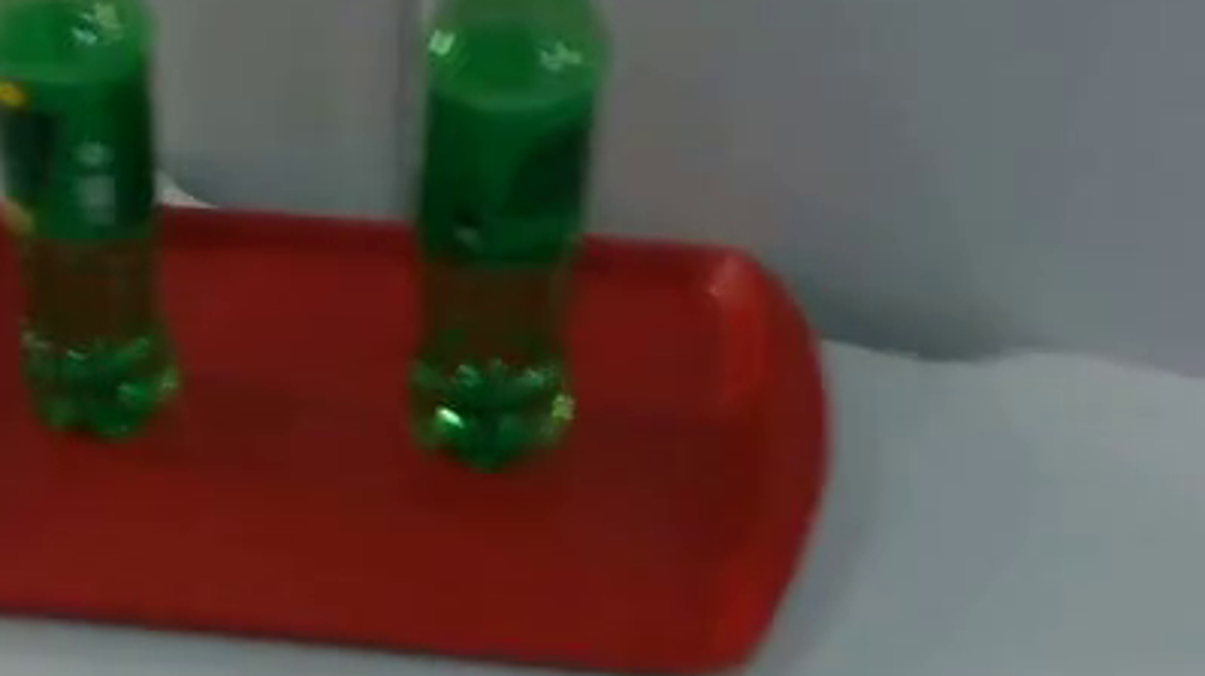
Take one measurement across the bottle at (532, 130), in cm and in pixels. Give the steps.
Physical size ≈ 5.5 cm
Edges: (428, 125), (591, 134)
Size in pixels = sqrt((591 - 428)^2 + (134 - 125)^2) = 163 px
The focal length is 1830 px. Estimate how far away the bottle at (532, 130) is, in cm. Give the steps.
Depth = focal length * physical size / size in pixels = 1830 * 5.5 / 163 = 61.7 cm
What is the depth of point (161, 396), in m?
0.725
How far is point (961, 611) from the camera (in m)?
0.641
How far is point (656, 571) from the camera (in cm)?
65.6
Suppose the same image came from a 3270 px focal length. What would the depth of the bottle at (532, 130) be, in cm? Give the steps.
Depth = focal length * physical size / size in pixels = 3270 * 5.5 / 163 = 110.3 cm
